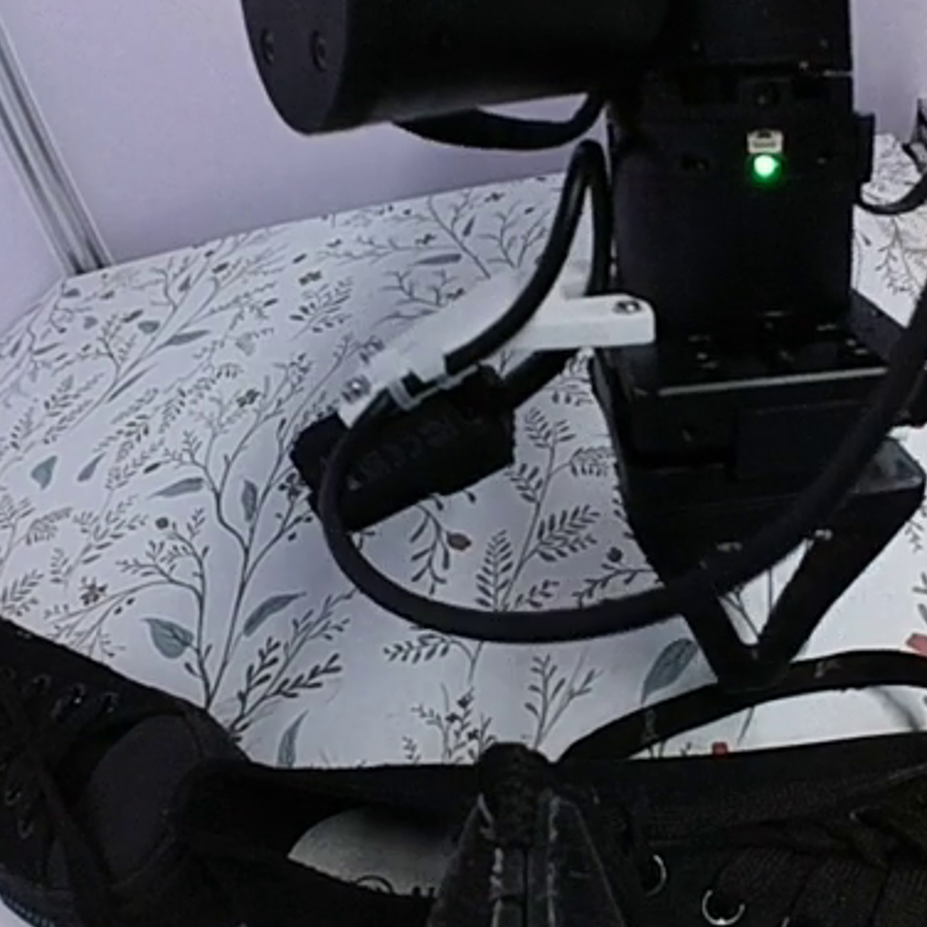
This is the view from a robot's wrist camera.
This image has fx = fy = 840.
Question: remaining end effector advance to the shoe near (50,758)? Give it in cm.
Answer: 8.1 cm

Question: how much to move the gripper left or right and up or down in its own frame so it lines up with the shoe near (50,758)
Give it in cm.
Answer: Left: 14.0 cm and down: 9.4 cm

